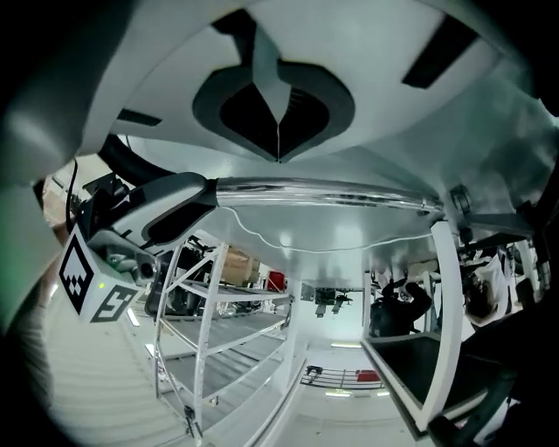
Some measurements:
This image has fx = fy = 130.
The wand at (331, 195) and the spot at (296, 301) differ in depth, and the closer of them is the wand at (331, 195).
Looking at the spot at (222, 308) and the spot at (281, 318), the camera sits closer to the spot at (222, 308).
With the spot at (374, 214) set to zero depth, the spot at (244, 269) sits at 92.8 centimeters.
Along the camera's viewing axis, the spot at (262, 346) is 152.7 centimeters out.
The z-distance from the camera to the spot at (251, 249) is 90.4 centimeters.
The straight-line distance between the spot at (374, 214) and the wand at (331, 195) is 30.0 centimeters.
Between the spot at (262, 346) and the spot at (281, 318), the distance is 55.4 centimeters.
